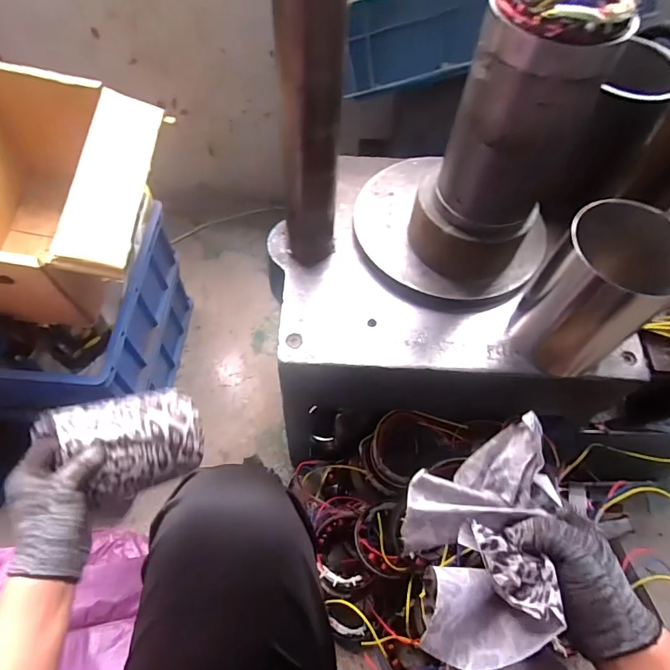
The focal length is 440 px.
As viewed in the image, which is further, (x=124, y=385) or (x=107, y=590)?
(x=124, y=385)

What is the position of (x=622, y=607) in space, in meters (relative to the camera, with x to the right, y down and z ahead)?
(0.224, 0.213, 0.330)

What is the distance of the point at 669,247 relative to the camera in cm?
47.2

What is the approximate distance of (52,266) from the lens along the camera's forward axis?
591 mm

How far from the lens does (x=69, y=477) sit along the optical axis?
0.429 meters

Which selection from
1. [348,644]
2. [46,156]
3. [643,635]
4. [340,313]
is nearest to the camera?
[643,635]

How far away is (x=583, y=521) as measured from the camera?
38.0 centimetres

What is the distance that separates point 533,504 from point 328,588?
46.5cm

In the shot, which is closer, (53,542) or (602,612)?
(602,612)

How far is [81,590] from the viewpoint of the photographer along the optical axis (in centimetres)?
58.3

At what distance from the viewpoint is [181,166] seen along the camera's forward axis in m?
1.249

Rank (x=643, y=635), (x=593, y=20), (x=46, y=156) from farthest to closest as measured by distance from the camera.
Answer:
1. (x=46, y=156)
2. (x=593, y=20)
3. (x=643, y=635)

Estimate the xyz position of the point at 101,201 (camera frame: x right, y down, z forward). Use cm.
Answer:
(-32.0, -17.7, 62.1)

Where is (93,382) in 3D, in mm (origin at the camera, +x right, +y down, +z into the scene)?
(-385, 80, 695)

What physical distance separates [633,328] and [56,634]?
0.641 metres

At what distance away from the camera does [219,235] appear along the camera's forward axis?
1.215 metres

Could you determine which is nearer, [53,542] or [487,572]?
[487,572]

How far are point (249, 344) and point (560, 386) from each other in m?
0.667

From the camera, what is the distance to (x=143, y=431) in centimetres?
52.2

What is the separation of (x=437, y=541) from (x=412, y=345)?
248mm

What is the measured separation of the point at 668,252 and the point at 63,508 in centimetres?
65.7

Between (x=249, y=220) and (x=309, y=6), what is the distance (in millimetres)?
848

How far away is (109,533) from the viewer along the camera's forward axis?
81.5cm
